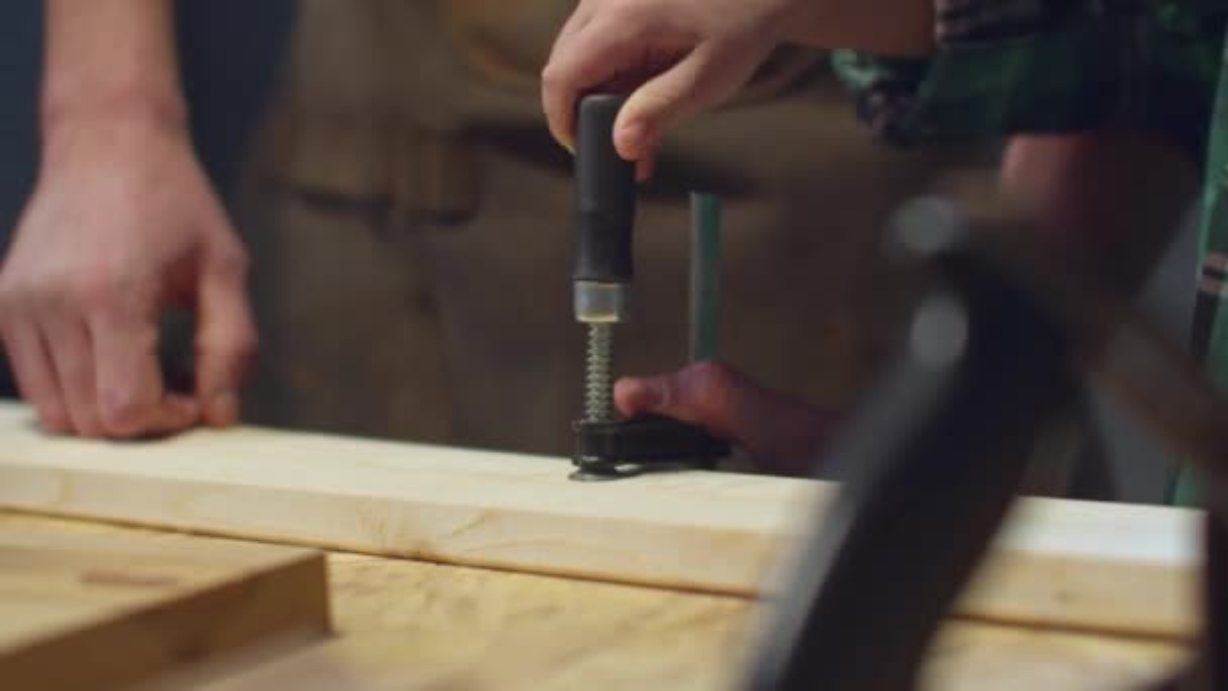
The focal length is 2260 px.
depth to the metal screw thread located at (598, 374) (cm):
116.7
